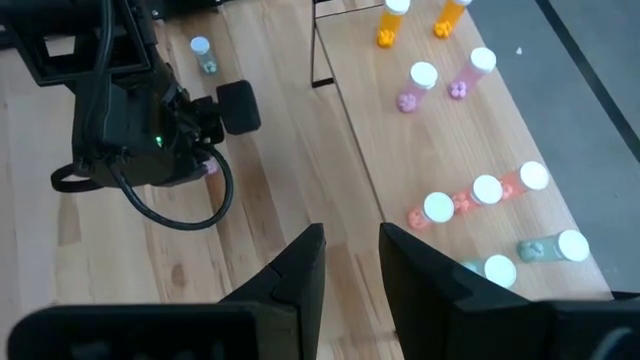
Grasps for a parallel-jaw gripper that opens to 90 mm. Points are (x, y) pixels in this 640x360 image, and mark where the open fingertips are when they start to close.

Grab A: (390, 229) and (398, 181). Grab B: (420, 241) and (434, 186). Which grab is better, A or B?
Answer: B

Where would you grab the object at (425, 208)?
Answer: [[414, 190], [439, 236]]

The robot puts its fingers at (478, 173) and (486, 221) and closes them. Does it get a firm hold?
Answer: Yes

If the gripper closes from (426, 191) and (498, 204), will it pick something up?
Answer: No

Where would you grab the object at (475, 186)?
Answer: [[458, 175], [483, 219]]

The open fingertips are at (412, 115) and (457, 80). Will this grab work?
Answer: No

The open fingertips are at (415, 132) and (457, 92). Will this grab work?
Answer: No

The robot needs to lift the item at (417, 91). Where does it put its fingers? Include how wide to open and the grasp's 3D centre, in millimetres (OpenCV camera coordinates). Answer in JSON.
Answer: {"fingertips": [[393, 79], [434, 101]], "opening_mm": 49, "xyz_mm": [93, -93, 339]}

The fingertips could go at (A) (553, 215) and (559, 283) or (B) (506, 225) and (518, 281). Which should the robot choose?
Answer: A

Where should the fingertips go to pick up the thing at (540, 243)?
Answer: [[542, 222], [556, 273]]

